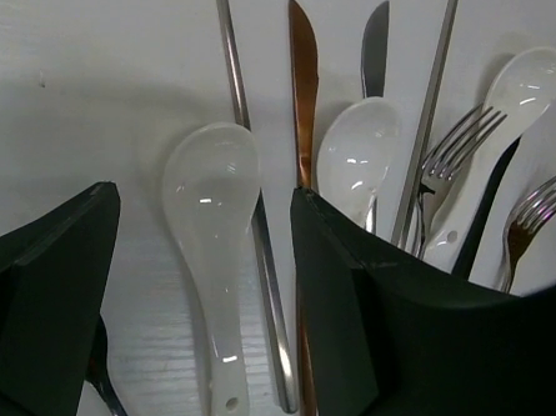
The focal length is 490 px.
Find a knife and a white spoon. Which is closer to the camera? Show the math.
Knife: at (376, 30), depth ≈ 24.7 cm
White spoon: at (526, 86), depth ≈ 27.5 cm
Depths: 24.7 < 27.5
Closer to the camera: knife
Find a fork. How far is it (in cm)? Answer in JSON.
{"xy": [529, 215], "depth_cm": 29.9}
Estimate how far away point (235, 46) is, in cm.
21.3
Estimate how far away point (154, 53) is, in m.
0.197
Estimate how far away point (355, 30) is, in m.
0.241
